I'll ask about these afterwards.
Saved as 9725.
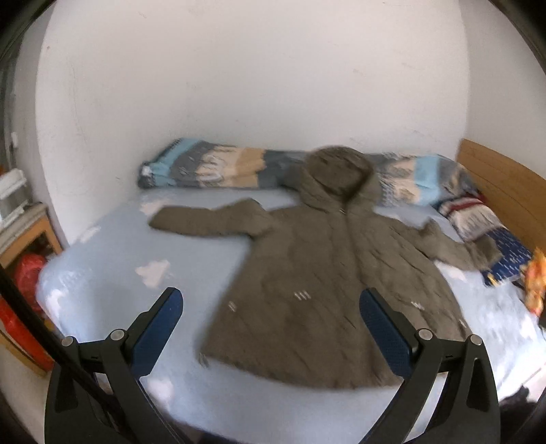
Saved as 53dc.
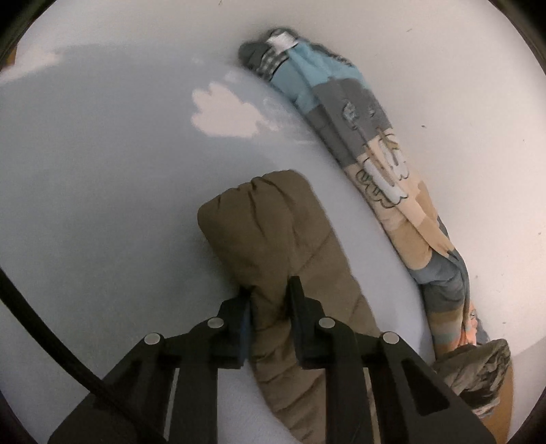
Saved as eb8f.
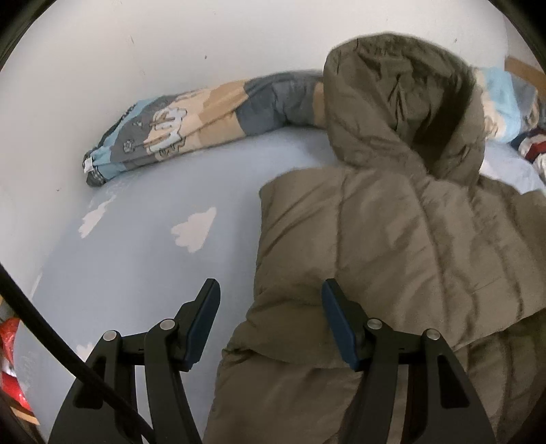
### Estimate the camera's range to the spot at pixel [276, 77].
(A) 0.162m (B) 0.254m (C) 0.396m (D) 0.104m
C

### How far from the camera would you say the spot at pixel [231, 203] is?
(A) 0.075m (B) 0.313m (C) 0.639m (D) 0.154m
B

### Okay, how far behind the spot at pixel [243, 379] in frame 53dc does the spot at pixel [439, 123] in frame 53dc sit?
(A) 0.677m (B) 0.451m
B

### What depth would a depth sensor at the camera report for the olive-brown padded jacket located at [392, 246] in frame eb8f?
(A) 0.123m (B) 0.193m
A

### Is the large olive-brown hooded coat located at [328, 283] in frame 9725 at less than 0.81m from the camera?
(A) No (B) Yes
B

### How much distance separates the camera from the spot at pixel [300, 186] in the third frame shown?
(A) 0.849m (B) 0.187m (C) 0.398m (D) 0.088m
B

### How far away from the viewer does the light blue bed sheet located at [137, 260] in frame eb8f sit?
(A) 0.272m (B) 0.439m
A

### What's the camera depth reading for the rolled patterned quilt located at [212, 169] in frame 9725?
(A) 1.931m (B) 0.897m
B

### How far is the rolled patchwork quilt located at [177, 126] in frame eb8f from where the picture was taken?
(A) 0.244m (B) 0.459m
B

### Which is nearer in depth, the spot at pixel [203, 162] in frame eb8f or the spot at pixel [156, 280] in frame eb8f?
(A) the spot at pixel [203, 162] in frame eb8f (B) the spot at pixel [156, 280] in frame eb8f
B

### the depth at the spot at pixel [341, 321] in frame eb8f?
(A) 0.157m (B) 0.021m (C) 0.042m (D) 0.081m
D

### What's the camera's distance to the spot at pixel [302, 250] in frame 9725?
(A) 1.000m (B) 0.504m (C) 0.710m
B

